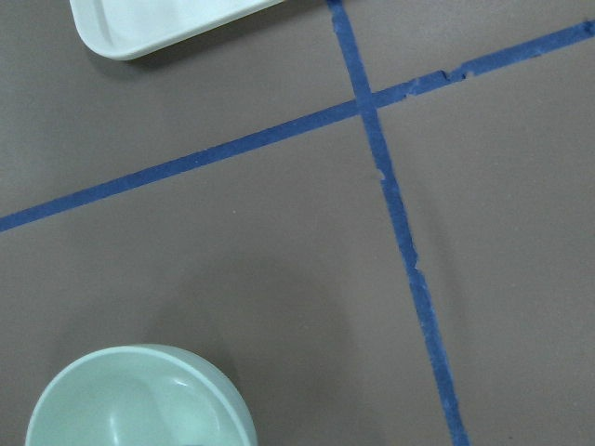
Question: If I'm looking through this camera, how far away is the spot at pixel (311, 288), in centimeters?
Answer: Looks like 27.1 cm.

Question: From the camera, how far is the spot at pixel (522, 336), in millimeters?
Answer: Estimated at 249 mm.

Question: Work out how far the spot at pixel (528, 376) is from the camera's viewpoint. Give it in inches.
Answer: That's 9.8 in.

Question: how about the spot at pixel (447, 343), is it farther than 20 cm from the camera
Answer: yes

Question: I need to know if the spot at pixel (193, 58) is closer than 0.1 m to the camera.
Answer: no

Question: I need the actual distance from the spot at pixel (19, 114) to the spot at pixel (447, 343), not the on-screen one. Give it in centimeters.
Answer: I'd say 32.9 cm.

